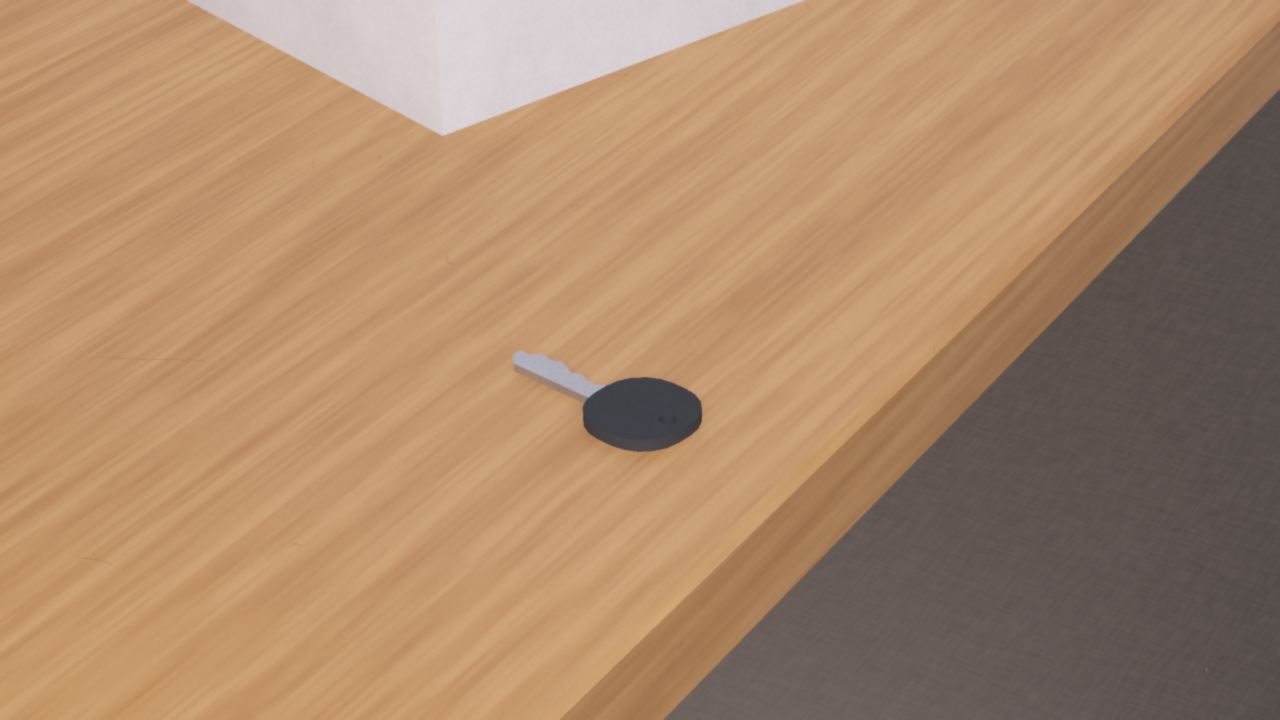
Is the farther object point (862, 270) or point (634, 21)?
point (634, 21)

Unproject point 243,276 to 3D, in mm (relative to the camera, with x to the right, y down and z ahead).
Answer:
(-101, -21, 668)

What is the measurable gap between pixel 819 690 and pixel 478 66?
99.2 centimetres

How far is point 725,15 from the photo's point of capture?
31.27 inches

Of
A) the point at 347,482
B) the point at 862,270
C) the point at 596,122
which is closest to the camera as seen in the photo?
the point at 347,482

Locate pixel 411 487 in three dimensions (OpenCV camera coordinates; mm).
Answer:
(-51, 28, 583)

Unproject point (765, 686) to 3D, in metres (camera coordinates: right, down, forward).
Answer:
(0.080, 0.208, 1.674)

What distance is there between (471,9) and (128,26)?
0.137 metres

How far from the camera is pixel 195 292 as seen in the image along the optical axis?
0.661 metres

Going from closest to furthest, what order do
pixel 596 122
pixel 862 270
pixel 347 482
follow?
pixel 347 482
pixel 862 270
pixel 596 122

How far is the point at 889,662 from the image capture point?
1694 millimetres

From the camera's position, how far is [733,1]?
2.606ft

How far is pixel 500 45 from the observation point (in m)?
0.738

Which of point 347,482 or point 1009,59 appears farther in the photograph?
point 1009,59

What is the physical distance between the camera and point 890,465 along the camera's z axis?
2.057 ft

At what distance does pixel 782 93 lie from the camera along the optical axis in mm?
757

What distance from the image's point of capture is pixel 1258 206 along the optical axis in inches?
87.80

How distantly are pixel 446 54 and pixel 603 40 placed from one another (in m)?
0.058

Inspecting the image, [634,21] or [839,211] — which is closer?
[839,211]

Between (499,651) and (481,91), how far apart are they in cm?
24.9

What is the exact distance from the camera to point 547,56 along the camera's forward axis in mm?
752

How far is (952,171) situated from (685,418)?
0.150 m
